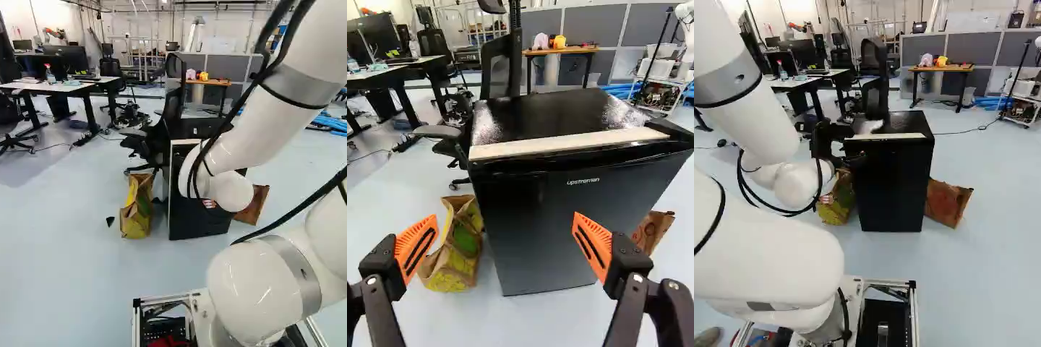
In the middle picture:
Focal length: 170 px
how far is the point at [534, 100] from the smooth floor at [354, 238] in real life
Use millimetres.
Somewhere around 1391 mm.

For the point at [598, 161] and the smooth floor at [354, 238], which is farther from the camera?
The smooth floor at [354, 238] is the farther one.

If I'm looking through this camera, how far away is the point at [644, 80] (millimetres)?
Its depth is about 2263 mm.

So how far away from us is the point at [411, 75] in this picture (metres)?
Maybe 1.60 m.

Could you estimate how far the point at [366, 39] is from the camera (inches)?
Close to 57 in.

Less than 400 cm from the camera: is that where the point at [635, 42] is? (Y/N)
Y.

